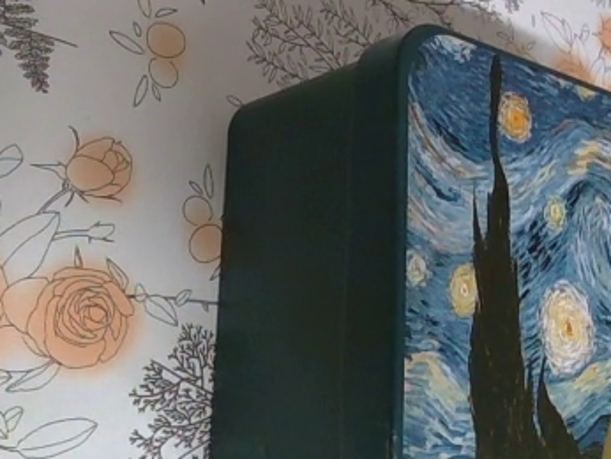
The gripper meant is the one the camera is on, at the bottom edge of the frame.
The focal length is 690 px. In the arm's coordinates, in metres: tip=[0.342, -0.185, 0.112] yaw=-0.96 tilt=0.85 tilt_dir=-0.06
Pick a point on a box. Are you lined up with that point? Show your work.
Box: at (525, 292)
Where the gripper would land if lowered straight down: (37, 382)
Gap right in the picture ≈ 0.092 m
Gap up in the picture ≈ 0.020 m
Picture right, in the arm's axes = (cos(yaw), sin(yaw)) = (cos(-0.96), sin(-0.96)) = (0.574, -0.819)
Picture up, in the arm's axes = (-sin(yaw), cos(yaw)) = (0.819, 0.574)
Move = gap right · picture right + gap up · picture up = 0.092 · (0.574, -0.819) + 0.020 · (0.819, 0.574) = (0.069, -0.064) m
New position = tip + move = (0.342, -0.185) + (0.069, -0.064) = (0.411, -0.249) m
Length of the move = √(0.069² + (-0.064)²) = 0.094 m
Lined up (within 0.02 m)? 0.094 ≥ 0.02, so no
